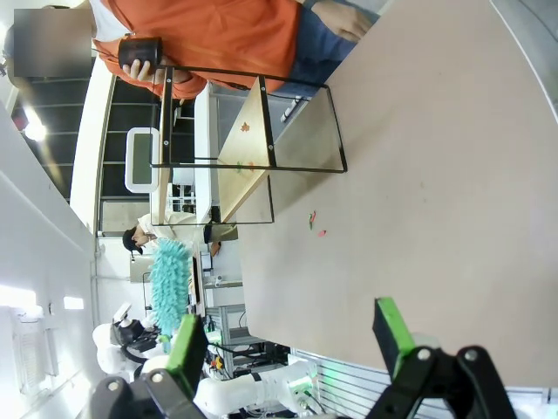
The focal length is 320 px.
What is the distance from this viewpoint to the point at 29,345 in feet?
7.050

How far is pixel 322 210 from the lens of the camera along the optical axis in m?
0.688

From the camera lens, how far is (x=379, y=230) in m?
0.510

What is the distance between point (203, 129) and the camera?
2.138 metres

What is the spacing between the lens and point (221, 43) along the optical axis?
66.2 cm

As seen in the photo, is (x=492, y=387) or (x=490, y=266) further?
(x=490, y=266)

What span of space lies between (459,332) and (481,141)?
0.247 meters

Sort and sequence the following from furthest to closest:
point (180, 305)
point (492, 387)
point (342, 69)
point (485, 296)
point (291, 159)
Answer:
point (291, 159) → point (180, 305) → point (342, 69) → point (485, 296) → point (492, 387)

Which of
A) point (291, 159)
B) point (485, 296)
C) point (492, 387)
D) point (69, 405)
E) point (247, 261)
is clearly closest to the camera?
point (492, 387)

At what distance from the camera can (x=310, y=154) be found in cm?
72.8

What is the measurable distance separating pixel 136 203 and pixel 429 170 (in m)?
6.550

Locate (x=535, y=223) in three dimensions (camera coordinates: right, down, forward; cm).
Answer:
(27.6, 0.8, 25.8)

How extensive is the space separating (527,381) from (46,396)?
12.283 ft

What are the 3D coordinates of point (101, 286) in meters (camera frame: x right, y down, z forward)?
(-3.588, 1.422, 5.507)

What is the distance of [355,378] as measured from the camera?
30.75 inches

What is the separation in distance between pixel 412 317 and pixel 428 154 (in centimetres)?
24.3

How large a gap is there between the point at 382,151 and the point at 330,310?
1.164ft

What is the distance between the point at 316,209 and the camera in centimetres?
71.0

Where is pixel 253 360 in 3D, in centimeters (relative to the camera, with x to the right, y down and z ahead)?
(-25.1, 137.4, 275.7)

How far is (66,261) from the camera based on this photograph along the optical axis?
380.5 centimetres

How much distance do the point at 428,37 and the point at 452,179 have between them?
0.707 feet

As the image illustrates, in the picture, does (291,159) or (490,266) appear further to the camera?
(291,159)

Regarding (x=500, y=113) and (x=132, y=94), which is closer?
(x=500, y=113)
